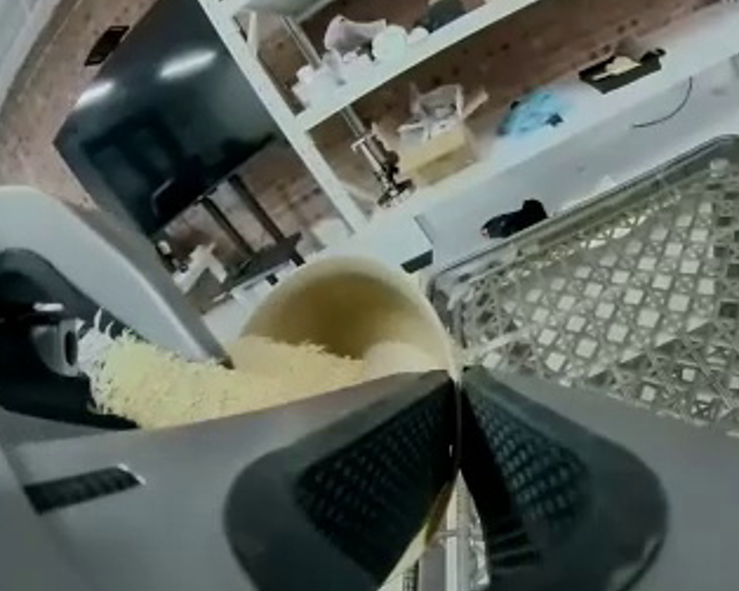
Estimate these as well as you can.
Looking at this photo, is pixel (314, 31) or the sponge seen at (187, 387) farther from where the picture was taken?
Pixel (314, 31)

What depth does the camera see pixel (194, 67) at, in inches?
41.9 in

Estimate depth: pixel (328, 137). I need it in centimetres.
159.7 cm

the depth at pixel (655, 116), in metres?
1.156 m

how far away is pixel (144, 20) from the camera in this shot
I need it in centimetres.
97.5 cm

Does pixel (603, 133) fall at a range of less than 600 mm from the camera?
Nope

